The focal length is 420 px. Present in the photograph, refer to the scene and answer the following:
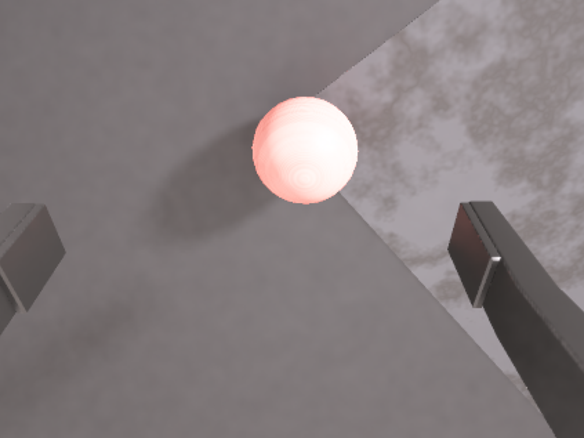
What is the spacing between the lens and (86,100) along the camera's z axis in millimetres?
173

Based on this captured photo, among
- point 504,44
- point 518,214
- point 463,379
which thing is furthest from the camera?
point 463,379

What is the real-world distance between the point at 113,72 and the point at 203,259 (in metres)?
0.10

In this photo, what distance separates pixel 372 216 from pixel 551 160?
0.270 feet

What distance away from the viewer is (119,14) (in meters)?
0.15

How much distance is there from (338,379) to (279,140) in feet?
0.67

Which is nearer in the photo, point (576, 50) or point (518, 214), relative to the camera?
point (576, 50)

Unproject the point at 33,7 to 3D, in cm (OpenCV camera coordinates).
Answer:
(-9.1, -7.5, 15.2)

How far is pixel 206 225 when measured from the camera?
211 mm

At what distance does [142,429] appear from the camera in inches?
13.27

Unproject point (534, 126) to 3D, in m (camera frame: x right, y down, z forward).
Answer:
(0.102, -0.039, 0.172)

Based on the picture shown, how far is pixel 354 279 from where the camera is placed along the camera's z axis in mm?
231

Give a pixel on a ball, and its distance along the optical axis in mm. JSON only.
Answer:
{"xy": [304, 149], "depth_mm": 141}

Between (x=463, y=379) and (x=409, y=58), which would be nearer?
(x=409, y=58)

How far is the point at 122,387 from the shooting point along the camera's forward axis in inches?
11.88

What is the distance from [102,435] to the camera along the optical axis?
0.34 meters

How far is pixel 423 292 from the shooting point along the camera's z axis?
235 millimetres

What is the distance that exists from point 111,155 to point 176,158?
2.8 centimetres
